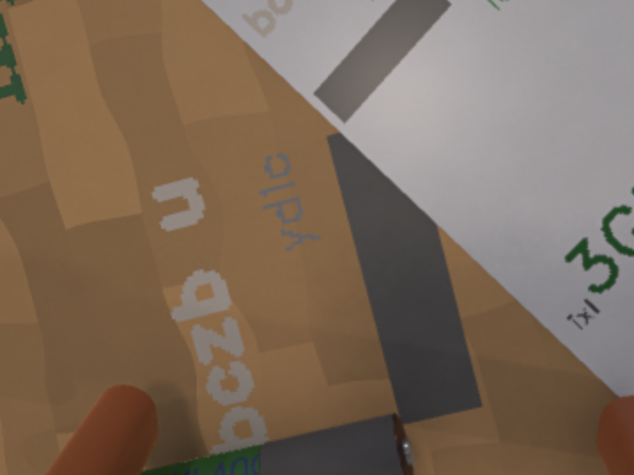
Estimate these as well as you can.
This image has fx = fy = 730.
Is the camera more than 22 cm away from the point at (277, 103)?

No.

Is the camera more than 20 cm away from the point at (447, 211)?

No.

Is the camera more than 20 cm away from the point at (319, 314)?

No.

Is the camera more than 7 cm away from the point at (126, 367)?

Yes.

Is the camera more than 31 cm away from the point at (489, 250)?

No.

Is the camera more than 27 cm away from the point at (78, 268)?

No.

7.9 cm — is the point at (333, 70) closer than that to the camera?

No.

